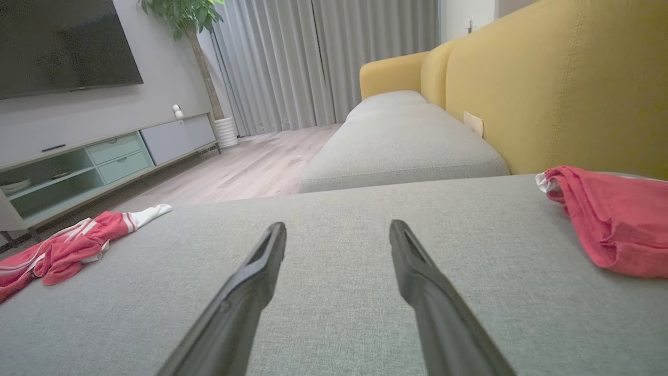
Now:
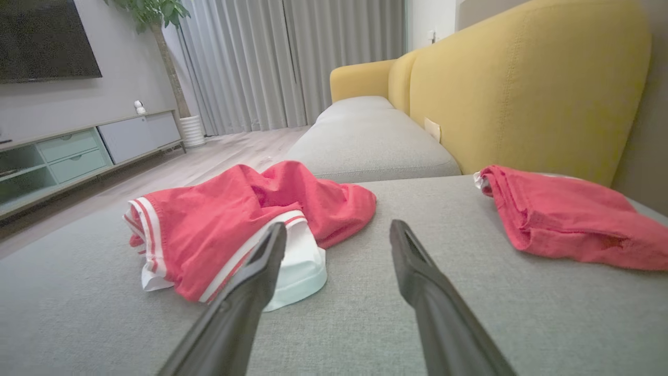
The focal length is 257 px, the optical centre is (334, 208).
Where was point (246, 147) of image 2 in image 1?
[277, 147]
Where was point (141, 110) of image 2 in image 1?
[179, 114]
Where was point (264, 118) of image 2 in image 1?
[294, 117]
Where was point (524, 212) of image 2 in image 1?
[607, 222]
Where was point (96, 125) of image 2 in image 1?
[138, 129]
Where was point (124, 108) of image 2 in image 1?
[163, 112]
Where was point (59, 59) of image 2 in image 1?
[104, 67]
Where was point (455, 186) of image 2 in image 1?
[512, 188]
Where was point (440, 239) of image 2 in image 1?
[502, 251]
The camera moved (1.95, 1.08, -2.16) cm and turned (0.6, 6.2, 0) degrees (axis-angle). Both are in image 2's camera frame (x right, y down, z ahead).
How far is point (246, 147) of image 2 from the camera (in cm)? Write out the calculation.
In image 1: (277, 147)
Lens distortion: small
Without the rotation = (277, 147) rotated by (-0.6, -6.2, 0) degrees = (247, 148)
Disparity in x = 247 - 246 = 1 px, too small to triangulate
Depth by eye ~ 292.3 cm
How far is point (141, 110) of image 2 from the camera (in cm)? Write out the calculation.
In image 1: (179, 114)
Lens distortion: small
Without the rotation = (179, 114) rotated by (-0.6, -6.2, 0) degrees = (139, 110)
Disparity in x = 139 - 141 = -2 px, too small to triangulate
Depth by eye ~ 279.8 cm
